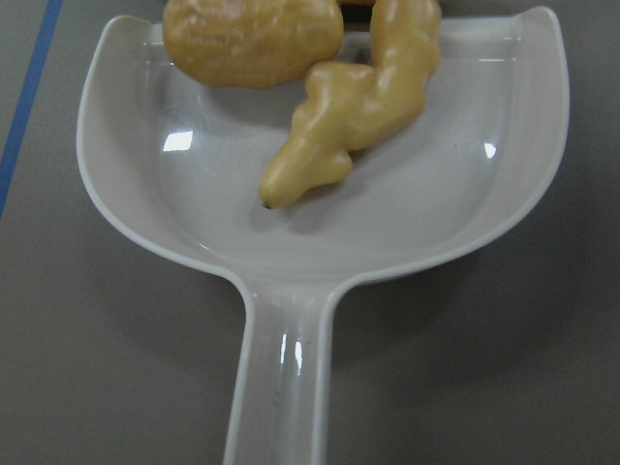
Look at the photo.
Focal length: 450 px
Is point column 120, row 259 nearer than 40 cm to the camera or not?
Yes
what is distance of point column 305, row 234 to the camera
Somewhere near 23.2 cm.
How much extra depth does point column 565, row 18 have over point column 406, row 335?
It's 3.6 cm farther away.
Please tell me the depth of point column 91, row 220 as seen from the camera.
The camera is 24.7 cm from point column 91, row 220.
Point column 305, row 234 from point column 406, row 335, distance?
About 7.0 cm apart.
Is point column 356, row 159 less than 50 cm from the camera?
Yes
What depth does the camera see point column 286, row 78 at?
23.5 cm, roughly.
